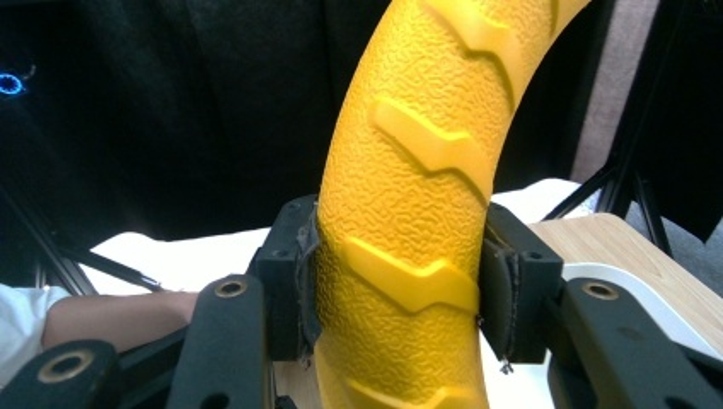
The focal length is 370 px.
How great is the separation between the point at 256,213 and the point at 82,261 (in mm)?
678

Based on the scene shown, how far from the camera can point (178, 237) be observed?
148.1 centimetres

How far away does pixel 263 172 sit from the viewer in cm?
132.9

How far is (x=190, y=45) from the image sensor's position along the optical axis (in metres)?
1.053

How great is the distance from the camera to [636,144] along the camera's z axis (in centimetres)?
125.3

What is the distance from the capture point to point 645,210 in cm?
128.7

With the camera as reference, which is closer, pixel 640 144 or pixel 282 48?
pixel 282 48

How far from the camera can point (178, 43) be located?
1049 millimetres

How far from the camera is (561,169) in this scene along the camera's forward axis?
4.967 ft

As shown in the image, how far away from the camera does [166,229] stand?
1.456 m

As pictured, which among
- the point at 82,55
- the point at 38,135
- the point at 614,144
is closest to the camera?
the point at 82,55

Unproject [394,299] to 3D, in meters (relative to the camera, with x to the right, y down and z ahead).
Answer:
(0.007, 0.020, 0.078)

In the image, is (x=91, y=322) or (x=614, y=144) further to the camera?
(x=614, y=144)

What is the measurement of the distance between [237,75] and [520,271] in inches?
46.84

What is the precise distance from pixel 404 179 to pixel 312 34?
1.141m

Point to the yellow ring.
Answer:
(418, 212)

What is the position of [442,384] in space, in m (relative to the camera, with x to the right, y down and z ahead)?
(0.018, 0.040, 0.082)

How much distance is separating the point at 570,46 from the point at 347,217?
1468 millimetres
